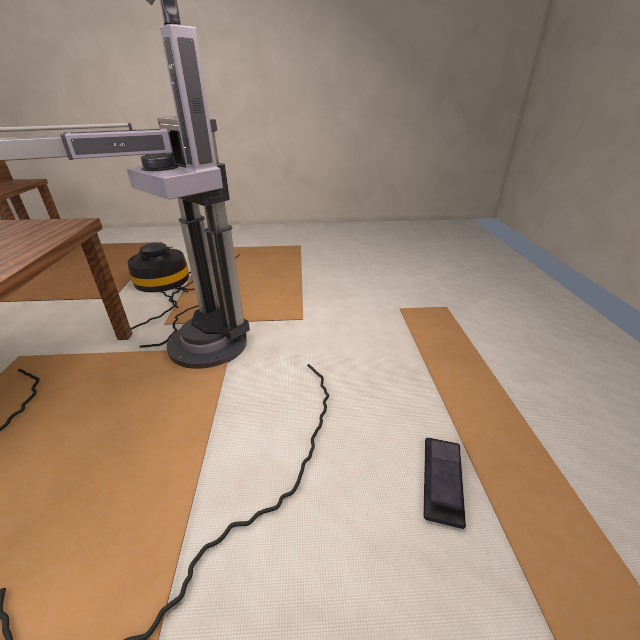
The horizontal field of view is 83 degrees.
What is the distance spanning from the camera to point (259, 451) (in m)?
1.592

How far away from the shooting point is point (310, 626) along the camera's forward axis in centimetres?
107.2

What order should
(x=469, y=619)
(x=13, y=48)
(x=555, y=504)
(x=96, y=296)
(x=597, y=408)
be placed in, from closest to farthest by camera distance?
(x=469, y=619) < (x=555, y=504) < (x=597, y=408) < (x=96, y=296) < (x=13, y=48)

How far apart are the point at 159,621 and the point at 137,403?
100.2cm

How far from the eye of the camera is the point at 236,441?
1.638m

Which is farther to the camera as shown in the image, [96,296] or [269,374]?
[96,296]

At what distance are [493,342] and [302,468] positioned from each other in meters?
1.472

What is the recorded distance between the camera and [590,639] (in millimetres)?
1037

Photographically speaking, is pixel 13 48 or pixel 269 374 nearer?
pixel 269 374

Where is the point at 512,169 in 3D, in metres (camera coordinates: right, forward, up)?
(2.161, 4.031, 1.689)

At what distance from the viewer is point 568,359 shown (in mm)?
2116

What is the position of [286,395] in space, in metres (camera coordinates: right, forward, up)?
(-0.176, 1.882, -0.396)

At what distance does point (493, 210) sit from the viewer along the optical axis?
4351 mm

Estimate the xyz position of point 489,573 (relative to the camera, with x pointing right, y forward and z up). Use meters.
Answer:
(0.560, 1.186, -0.837)

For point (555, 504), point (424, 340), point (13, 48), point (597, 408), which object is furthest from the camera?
point (13, 48)

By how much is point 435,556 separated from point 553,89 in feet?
13.276

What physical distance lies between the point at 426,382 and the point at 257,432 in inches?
36.81

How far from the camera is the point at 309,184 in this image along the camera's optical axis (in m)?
4.070

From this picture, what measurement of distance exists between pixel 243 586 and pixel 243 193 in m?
3.770

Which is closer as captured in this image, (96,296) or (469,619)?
(469,619)

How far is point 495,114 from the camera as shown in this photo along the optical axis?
379.3 cm

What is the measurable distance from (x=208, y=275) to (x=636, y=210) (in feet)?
9.849

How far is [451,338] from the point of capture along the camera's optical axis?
2287mm
